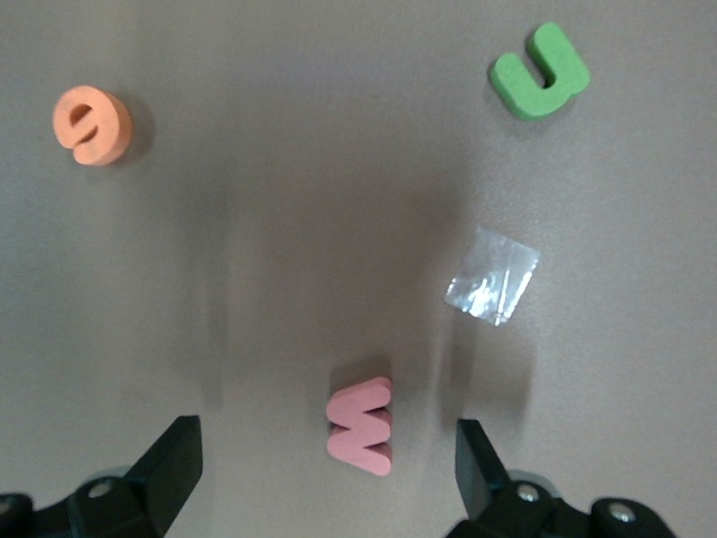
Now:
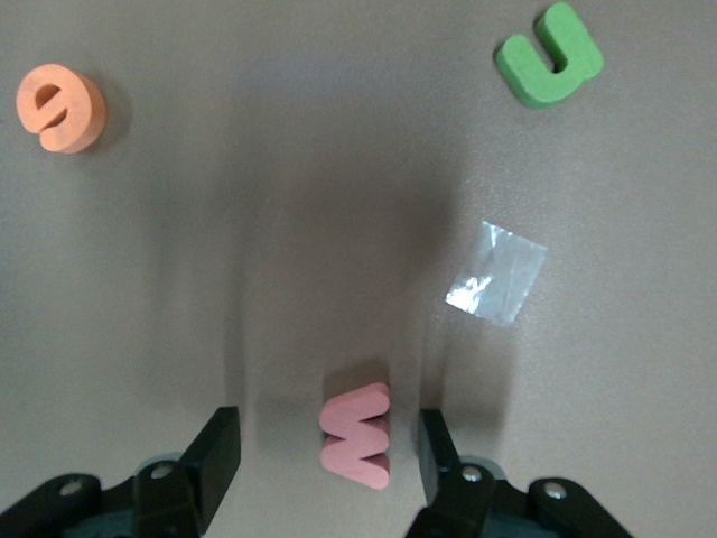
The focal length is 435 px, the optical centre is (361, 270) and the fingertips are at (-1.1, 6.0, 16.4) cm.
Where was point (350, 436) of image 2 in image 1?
[354, 426]
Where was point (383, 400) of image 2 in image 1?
[385, 393]
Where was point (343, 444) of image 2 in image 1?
[348, 433]
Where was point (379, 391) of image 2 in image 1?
[381, 385]
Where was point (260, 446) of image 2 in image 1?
[272, 435]
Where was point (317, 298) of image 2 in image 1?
[325, 297]
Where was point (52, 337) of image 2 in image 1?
[83, 333]
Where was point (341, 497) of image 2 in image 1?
[346, 483]
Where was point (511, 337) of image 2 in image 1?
[505, 335]
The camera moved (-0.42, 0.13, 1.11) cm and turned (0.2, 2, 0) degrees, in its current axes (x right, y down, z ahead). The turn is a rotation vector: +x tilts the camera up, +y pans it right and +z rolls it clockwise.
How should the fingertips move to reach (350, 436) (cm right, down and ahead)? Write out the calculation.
Same point in image 1: (354, 426)
Lens distortion: small
Corrected for the turn = (354, 426) rotated by (-0.2, -2, 0) degrees = (339, 428)
Shift in x = 339 - 350 = -11 px
Pixels from centre = 339 - 361 = -22 px
Depth = (focal length · move right - pixels from centre · move ahead) / shift = (435 · (-0.42) - (-22) · 1.11) / (-11) = (-182.7 - (-24.42)) / (-11) = -158.28 / (-11) = 14.4 cm
Right of the camera = (x - centre x) · depth / focal length = (350 - 361) · 14.4 / 435 = -0.4 cm
Down from the camera = (y - centre y) · depth / focal length = (436 - 270) · 14.4 / 435 = 5.5 cm
From the fingertips = (right, down, depth) - fingertips = (-0.4, 5.5, 14.4) - (-1.1, 6.0, 16.4) = (0.7, -0.5, -2.0) cm
Between the fingers? yes
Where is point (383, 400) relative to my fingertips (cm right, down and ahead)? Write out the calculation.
Same point in image 1: (385, 393)
Lens distortion: small
Corrected for the turn = (385, 393) rotated by (-0.2, -2, 0) degrees = (370, 394)
Shift in x = 370 - 383 = -13 px
Pixels from centre = 370 - 361 = 9 px
Depth = (focal length · move right - pixels from centre · move ahead) / shift = (435 · (-0.42) - 9 · 1.11) / (-13) = (-182.7 - 9.99) / (-13) = -192.69 / (-13) = 14.8 cm
Right of the camera = (x - centre x) · depth / focal length = (383 - 361) · 14.8 / 435 = 0.7 cm
Down from the camera = (y - centre y) · depth / focal length = (400 - 270) · 14.8 / 435 = 4.4 cm
From the fingertips = (right, down, depth) - fingertips = (0.7, 4.4, 14.8) - (-1.1, 6.0, 16.4) = (1.8, -1.6, -1.6) cm
Between the fingers? maybe
